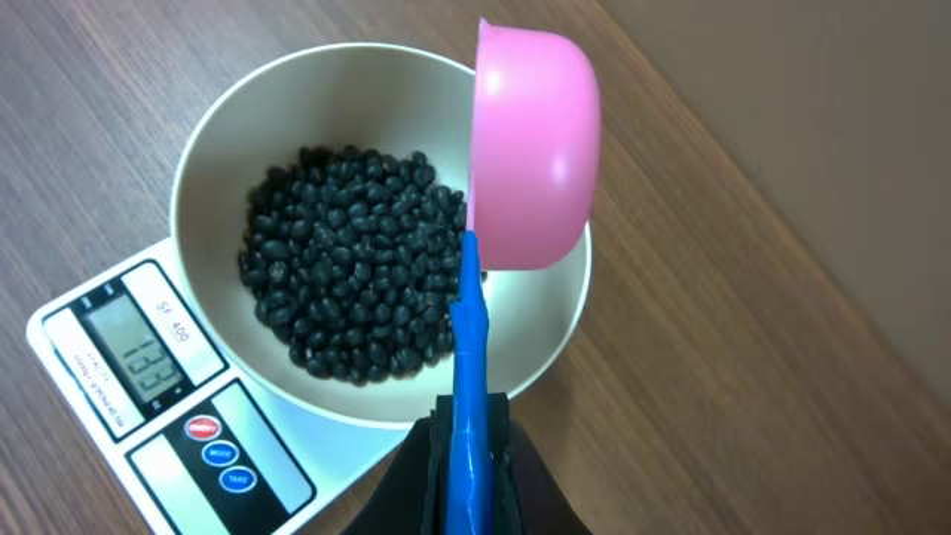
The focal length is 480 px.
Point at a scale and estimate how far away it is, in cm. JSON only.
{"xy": [232, 462], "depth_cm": 21.8}
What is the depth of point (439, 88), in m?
0.234
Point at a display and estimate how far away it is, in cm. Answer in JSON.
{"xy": [140, 355], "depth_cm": 22.2}
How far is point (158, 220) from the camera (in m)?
0.262
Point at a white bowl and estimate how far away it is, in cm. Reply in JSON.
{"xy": [367, 95], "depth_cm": 23.5}
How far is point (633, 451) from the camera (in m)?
0.302
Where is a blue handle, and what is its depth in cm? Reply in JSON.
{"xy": [470, 462], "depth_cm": 7.2}
